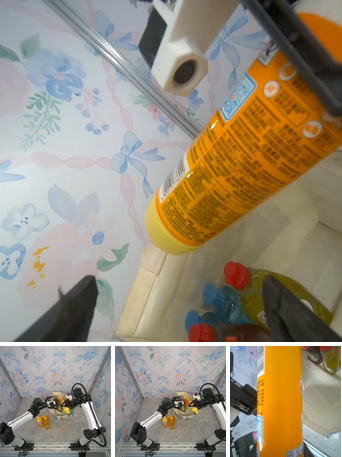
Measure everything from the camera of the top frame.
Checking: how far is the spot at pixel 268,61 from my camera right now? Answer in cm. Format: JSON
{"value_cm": 7.7}
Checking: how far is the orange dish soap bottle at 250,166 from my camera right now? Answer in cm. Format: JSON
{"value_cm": 8.9}
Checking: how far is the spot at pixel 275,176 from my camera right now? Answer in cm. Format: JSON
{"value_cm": 8.7}
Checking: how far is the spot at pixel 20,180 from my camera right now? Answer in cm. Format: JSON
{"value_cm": 43.7}
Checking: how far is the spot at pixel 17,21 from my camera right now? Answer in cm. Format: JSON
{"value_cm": 55.9}
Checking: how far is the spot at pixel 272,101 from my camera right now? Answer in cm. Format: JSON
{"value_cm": 7.6}
